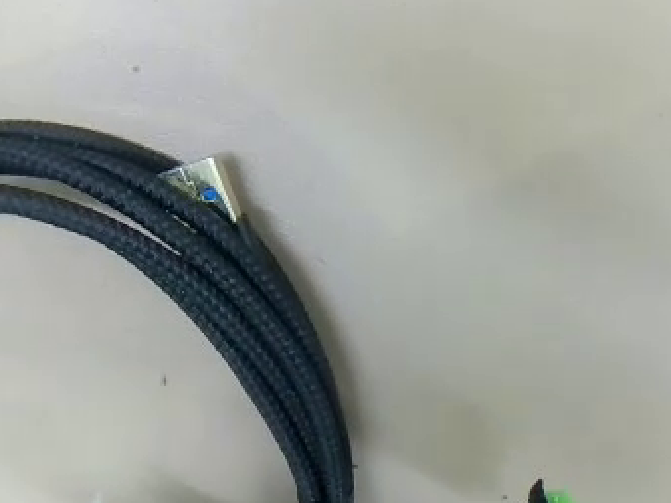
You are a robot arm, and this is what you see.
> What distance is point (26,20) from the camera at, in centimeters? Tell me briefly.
The range from the camera to point (26,20) is 12.4 centimetres.
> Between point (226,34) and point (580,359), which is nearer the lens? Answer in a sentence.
Of point (580,359) and point (226,34), the shallower in depth is point (226,34).
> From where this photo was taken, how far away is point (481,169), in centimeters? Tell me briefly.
The photo places point (481,169) at a depth of 13.3 centimetres.
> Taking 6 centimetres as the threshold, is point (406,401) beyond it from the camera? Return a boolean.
True
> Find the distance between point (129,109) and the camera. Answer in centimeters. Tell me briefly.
From the lens, point (129,109) is about 13.0 centimetres away.
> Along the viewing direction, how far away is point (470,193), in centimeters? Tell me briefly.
The distance between the lens and point (470,193) is 13.4 centimetres.
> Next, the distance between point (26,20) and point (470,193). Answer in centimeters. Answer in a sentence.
A string stretched from point (26,20) to point (470,193) would measure 9.0 centimetres.
